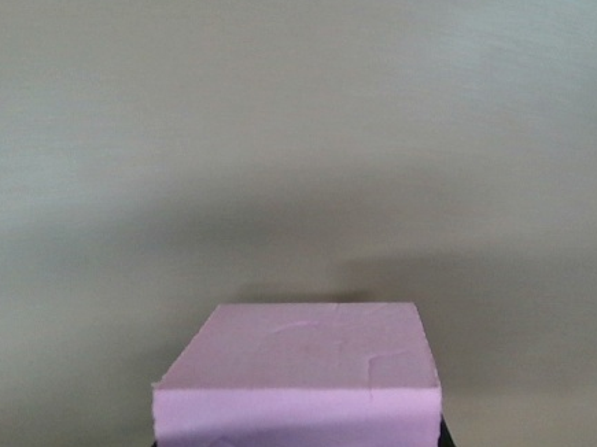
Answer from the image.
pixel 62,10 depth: 21.5 cm.
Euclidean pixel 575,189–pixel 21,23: 22.6 cm.
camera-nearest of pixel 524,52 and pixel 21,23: Pixel 524,52.
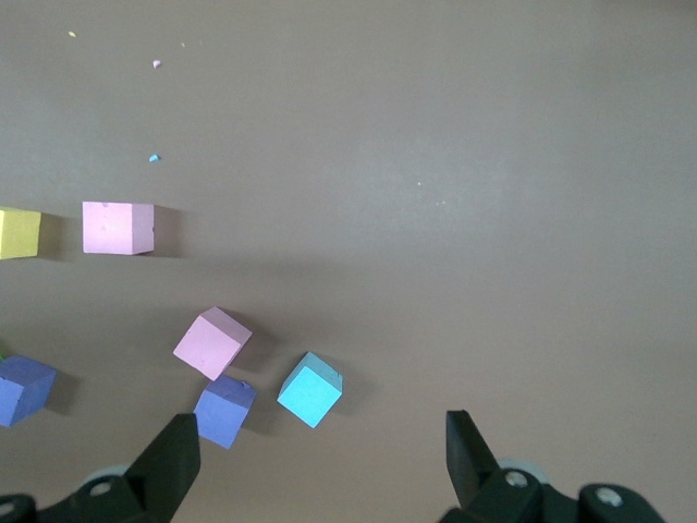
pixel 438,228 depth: 56.0 cm.
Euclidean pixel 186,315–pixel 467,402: 40.5 cm.
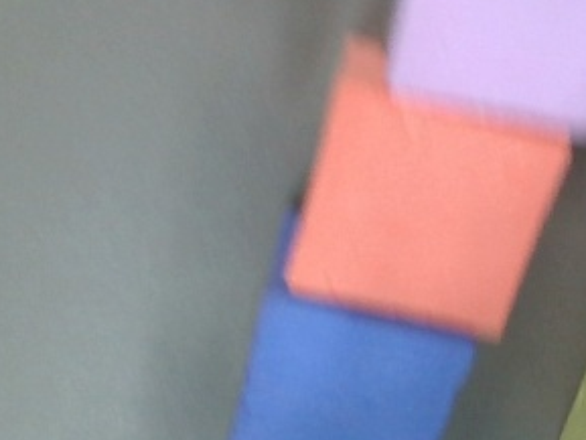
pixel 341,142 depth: 19.8 cm.
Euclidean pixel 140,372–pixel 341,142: 15.4 cm.
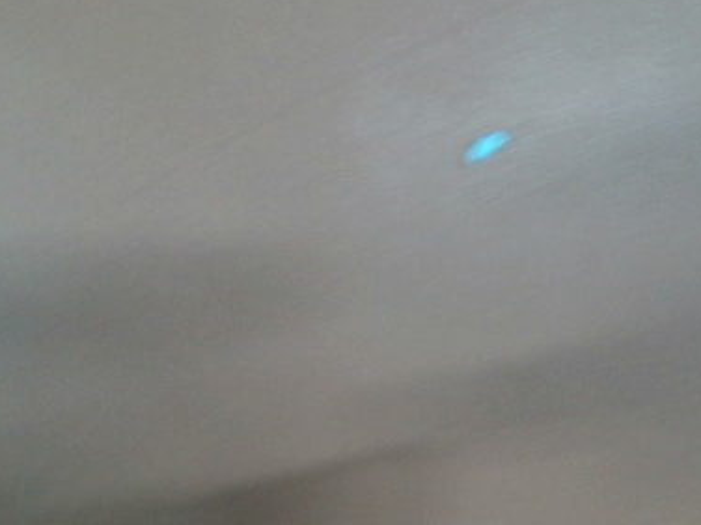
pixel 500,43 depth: 25.1 cm.
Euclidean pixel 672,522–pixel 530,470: 6.4 cm.
